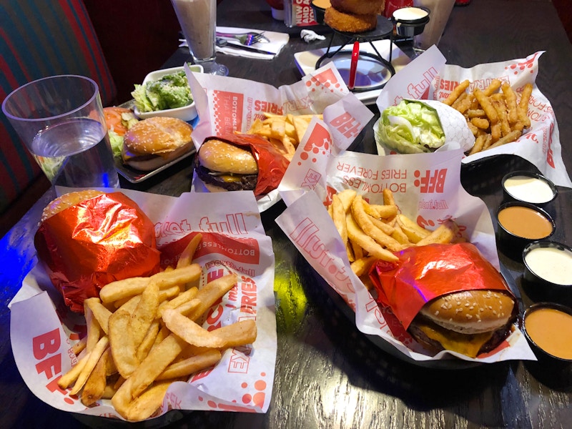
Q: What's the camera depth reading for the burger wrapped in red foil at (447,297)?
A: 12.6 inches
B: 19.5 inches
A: B
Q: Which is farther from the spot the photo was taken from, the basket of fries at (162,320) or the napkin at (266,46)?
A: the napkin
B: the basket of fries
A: A
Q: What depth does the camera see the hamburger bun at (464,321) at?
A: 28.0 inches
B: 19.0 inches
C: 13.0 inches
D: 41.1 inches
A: B
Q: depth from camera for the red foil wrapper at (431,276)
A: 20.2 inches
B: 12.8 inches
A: A
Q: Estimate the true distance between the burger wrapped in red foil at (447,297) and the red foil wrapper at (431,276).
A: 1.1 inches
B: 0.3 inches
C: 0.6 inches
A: A
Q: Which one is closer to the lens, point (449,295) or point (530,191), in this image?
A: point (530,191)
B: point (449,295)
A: B
